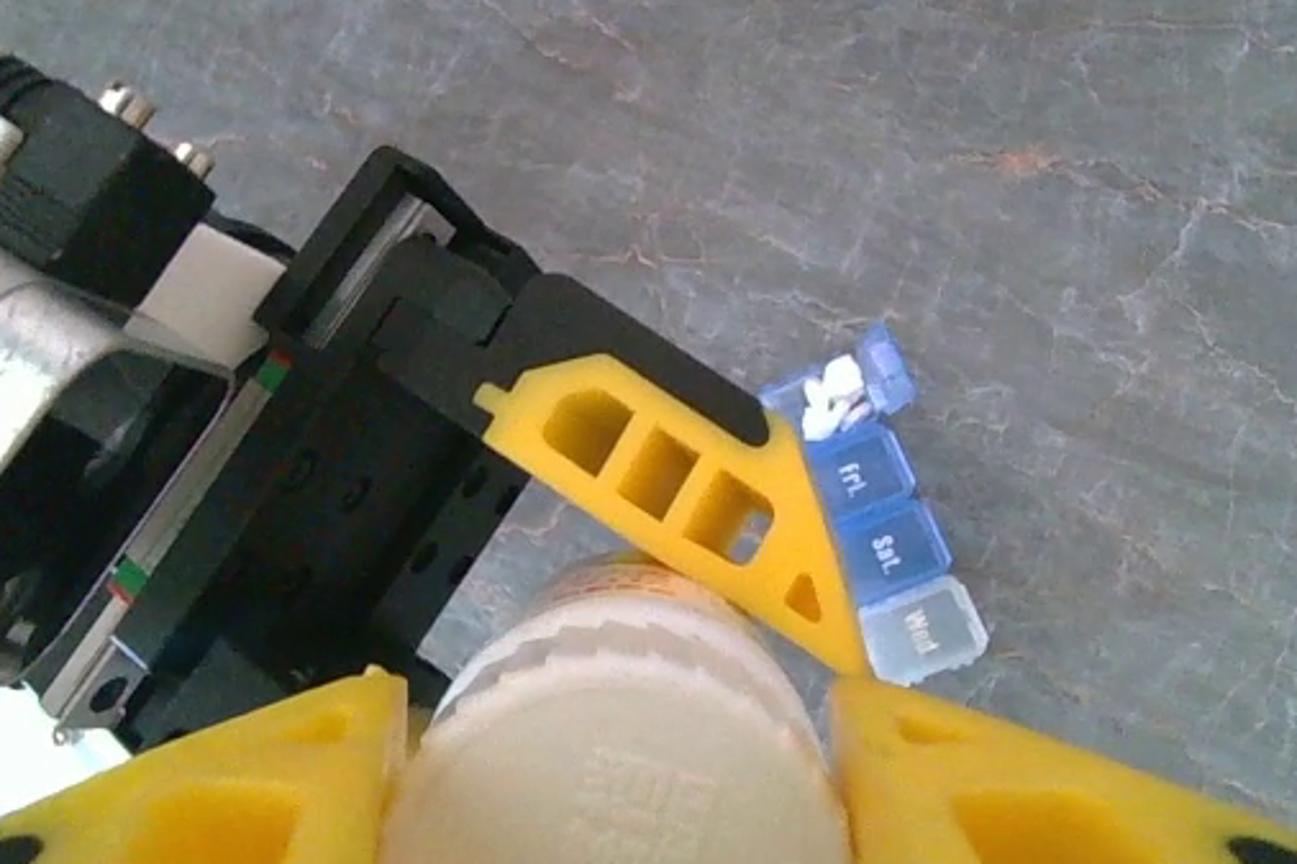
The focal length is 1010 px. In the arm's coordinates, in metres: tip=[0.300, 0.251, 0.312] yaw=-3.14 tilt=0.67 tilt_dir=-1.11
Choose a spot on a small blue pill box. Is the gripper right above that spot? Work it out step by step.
Small blue pill box: at (890, 539)
Spot straight below the gripper: (632, 727)
Error right in the picture ≈ 0.001 m
Error up in the picture ≈ 0.004 m
Picture right, in the arm's axes = (cos(yaw), sin(yaw)) = (cos(-3.14), sin(-3.14)) = (-1.000, -0.002)
Picture up, in the arm's axes = (-sin(yaw), cos(yaw)) = (0.002, -1.000)
Move = error right × picture right + error up × picture up = 0.001 × (-1.000, -0.002) + 0.004 × (0.002, -1.000) = (-0.001, -0.004) m
Target = tip + move = (0.300, 0.251) + (-0.001, -0.004) = (0.299, 0.247) m
Length of the move = √((-0.001)² + (-0.004)²) = 0.004 m
Lined up (within 0.02 m)? 0.004 < 0.02, so yes
